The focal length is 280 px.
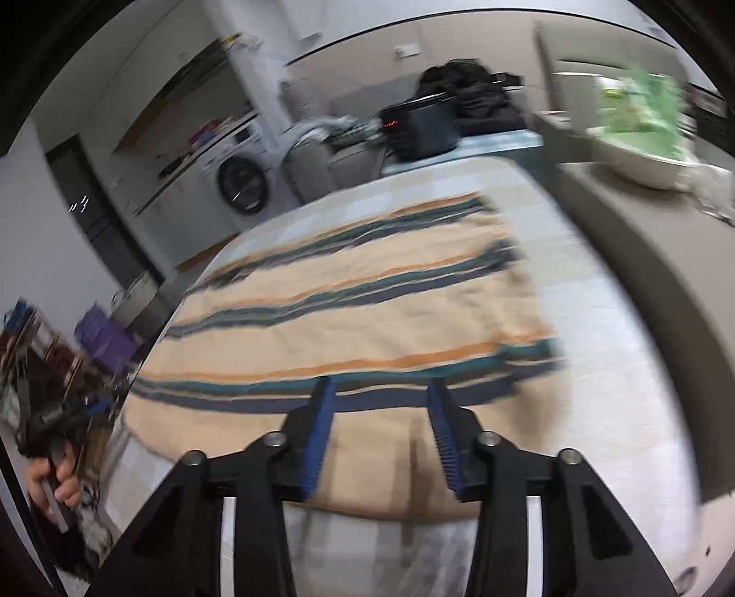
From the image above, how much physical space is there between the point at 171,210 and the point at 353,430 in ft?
9.93

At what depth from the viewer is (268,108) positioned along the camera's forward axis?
144.4 centimetres

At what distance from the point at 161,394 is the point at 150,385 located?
0.06m

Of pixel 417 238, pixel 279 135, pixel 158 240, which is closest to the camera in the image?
pixel 417 238

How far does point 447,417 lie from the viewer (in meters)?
0.09

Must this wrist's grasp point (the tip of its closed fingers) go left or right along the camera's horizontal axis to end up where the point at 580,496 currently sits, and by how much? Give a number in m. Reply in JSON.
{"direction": "right", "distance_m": 0.052}

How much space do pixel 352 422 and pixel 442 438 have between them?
0.364 feet

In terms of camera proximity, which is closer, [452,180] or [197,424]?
[197,424]

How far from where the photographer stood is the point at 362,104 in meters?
1.78

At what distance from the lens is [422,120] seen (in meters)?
0.79

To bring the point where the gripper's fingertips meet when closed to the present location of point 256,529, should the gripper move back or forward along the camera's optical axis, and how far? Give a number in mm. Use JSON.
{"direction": "back", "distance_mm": 86}

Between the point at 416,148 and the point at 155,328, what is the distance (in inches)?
71.82

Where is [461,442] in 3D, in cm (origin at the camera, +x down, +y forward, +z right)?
(3.9, 7.7, 2.5)

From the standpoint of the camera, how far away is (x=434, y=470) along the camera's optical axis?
14.9 centimetres

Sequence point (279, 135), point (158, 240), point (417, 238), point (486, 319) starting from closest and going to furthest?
point (486, 319)
point (417, 238)
point (279, 135)
point (158, 240)

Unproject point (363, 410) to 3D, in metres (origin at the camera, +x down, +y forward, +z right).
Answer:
(0.068, 0.193, -0.011)

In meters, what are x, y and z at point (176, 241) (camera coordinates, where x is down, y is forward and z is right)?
(-0.795, 2.384, -2.194)

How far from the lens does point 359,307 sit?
0.27 m

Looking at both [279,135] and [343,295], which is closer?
[343,295]

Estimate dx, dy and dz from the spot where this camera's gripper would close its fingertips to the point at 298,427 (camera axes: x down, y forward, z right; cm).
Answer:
(0.0, -4.6, -2.7)

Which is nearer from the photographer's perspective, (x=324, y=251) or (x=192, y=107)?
(x=324, y=251)

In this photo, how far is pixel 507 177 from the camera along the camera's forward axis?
1.224 ft

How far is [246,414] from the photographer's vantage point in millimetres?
225

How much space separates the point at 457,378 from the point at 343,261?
202mm

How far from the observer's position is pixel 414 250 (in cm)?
30.9

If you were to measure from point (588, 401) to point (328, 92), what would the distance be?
250.0cm

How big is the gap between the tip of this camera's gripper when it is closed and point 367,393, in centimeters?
7.7
